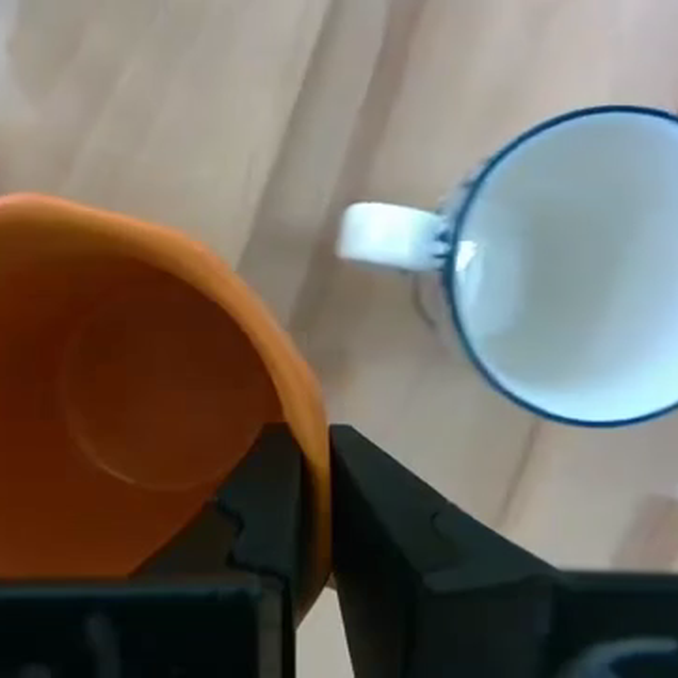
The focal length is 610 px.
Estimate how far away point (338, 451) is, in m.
0.09
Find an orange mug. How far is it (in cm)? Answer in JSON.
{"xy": [48, 370], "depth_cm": 15.6}
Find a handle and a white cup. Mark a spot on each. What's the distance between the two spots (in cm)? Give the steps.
Handle: at (390, 234), depth ≈ 16.8 cm
White cup: at (571, 206), depth ≈ 17.1 cm
Difference across the image ≈ 5.3 cm
Depth difference = 17.1 - 16.8 = 0.3 cm
Total distance = √(difference across the image² + depth difference²) = √(5.3² + 0.3²) = 5.3 cm
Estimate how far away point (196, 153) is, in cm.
21.8
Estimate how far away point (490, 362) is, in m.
0.17
